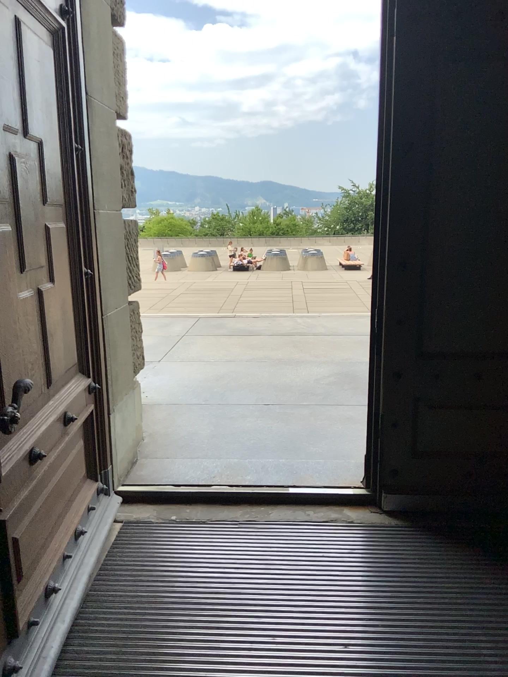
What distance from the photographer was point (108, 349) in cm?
281

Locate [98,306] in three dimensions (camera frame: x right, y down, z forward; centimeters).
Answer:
(-73, -14, 262)

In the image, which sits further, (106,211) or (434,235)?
(106,211)

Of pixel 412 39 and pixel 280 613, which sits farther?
pixel 412 39

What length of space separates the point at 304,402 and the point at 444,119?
2479mm

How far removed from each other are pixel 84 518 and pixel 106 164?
1658mm

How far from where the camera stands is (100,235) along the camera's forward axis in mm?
2658

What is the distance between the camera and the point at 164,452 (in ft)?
11.4

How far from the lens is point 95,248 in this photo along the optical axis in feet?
8.46

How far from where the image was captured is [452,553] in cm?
248

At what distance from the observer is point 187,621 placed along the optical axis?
6.80ft

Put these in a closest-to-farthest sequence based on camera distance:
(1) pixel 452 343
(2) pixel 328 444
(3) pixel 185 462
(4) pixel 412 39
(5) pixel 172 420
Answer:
(4) pixel 412 39
(1) pixel 452 343
(3) pixel 185 462
(2) pixel 328 444
(5) pixel 172 420

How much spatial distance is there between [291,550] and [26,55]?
2194 millimetres

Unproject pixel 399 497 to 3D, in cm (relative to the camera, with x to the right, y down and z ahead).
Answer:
(72, 80, 281)

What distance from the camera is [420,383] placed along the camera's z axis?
2721 millimetres

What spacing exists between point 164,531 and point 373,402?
1.18m

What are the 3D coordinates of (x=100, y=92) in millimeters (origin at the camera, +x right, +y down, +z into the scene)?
(-722, -1141, 2627)

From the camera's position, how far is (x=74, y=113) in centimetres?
231

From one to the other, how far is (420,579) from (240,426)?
1.83m

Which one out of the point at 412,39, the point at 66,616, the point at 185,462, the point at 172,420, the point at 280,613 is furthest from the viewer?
the point at 172,420

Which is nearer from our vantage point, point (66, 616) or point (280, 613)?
point (66, 616)

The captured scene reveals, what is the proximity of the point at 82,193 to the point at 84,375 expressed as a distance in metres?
0.79

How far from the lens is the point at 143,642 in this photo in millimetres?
1975
